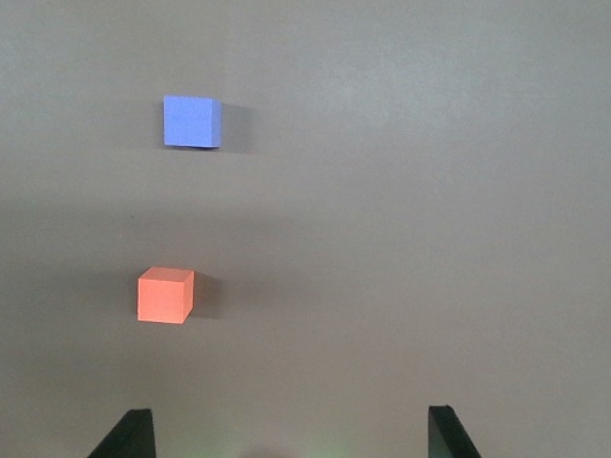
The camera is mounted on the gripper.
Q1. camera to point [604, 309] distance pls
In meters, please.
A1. 0.682 m.

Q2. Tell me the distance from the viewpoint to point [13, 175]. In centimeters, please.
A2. 66.5 cm.

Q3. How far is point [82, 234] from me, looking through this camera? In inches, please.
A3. 26.8 in.

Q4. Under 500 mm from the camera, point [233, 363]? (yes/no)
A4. No.

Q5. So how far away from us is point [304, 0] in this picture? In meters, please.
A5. 0.611 m.

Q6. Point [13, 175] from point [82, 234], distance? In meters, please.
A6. 0.121 m.

